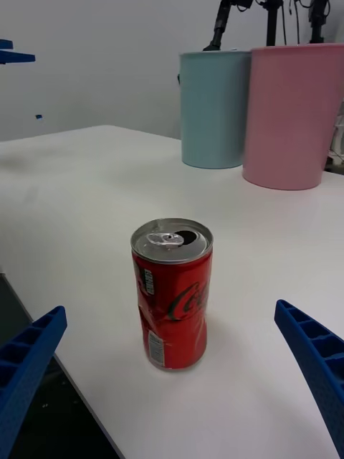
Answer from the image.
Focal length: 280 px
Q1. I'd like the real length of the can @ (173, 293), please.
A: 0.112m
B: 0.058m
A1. A: 0.112m

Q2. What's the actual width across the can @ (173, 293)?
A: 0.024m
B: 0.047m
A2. B: 0.047m

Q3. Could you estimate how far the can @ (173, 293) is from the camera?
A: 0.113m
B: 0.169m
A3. B: 0.169m

